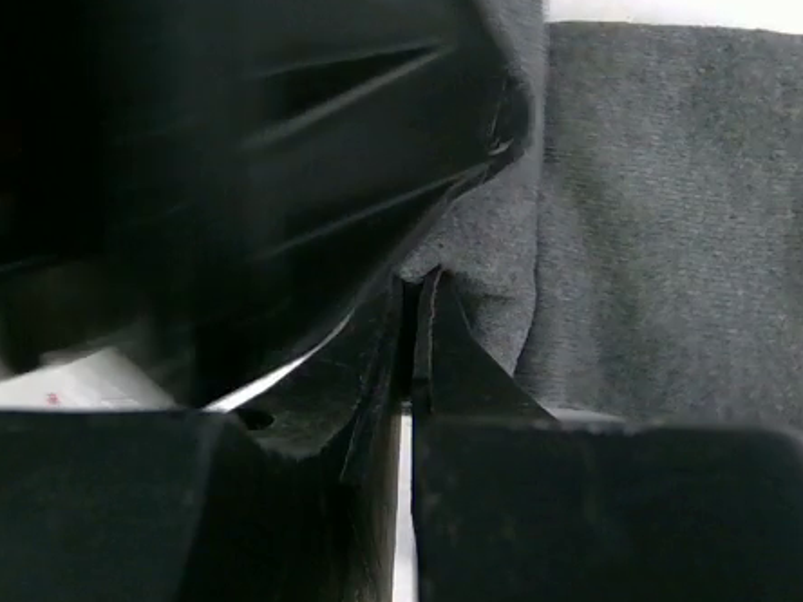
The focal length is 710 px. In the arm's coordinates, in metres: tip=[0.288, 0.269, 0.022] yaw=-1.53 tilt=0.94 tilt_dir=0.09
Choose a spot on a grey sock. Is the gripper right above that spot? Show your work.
Grey sock: pixel (771, 216)
Spot straight below the gripper: (416, 290)
Error right in the picture ~ 0.077 m
Error up in the picture ~ 0.016 m
Picture right, in the arm's axes = (cos(yaw), sin(yaw)) = (cos(-1.53), sin(-1.53)) = (0.041, -0.999)
Picture up, in the arm's axes = (-sin(yaw), cos(yaw)) = (0.999, 0.041)
Move = error right * picture right + error up * picture up = 0.077 * (0.041, -0.999) + 0.016 * (0.999, 0.041) = (0.019, -0.076) m
Target = tip + move = (0.288, 0.269) + (0.019, -0.076) = (0.307, 0.193) m
Length of the move = sqrt(0.019**2 + (-0.076)**2) = 0.078 m
Lined up (within 0.02 m)? 0.078 >= 0.02, so no
